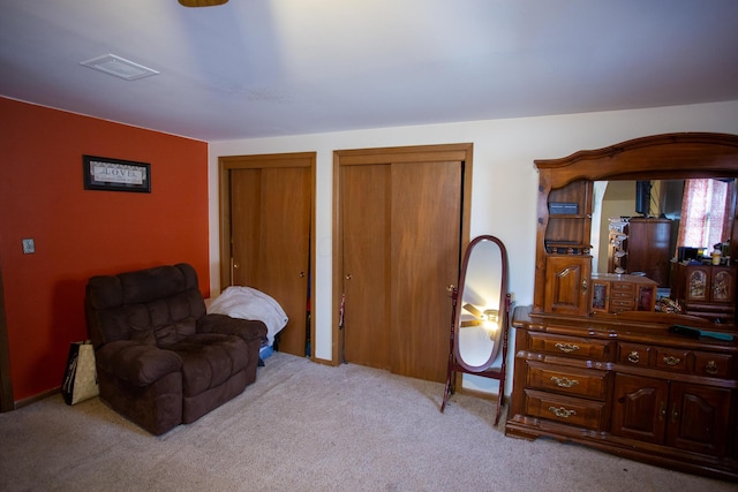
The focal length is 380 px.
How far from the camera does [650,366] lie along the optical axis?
2271 mm

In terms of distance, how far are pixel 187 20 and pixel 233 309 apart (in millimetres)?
2645

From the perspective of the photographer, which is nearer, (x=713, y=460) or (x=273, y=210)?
(x=713, y=460)

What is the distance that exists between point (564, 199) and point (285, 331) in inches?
115

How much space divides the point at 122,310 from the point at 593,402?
3.38 m

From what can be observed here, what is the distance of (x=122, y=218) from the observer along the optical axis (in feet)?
11.1

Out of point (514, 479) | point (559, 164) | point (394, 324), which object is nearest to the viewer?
point (514, 479)

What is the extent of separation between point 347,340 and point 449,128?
2189 millimetres

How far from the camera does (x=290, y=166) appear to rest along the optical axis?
3.79 metres

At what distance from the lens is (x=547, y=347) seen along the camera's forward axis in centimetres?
247

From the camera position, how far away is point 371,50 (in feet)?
5.49

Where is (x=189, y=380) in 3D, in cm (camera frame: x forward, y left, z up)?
(258, 123, -93)

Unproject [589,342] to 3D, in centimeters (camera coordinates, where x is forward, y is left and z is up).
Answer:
(238, -140, -61)

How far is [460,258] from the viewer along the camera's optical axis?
319 centimetres

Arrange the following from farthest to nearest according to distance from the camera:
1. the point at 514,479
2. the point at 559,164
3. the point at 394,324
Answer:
1. the point at 394,324
2. the point at 559,164
3. the point at 514,479

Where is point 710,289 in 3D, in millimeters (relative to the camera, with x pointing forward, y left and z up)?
(2391, -2177, -279)

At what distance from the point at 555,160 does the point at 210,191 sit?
3.47 m

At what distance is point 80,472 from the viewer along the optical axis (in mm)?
2135

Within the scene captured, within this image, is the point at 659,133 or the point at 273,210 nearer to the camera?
the point at 659,133

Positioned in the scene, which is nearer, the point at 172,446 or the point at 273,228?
the point at 172,446

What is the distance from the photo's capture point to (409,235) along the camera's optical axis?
3336 millimetres

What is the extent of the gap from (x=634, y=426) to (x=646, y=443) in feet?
0.35

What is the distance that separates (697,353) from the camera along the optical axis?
218 cm
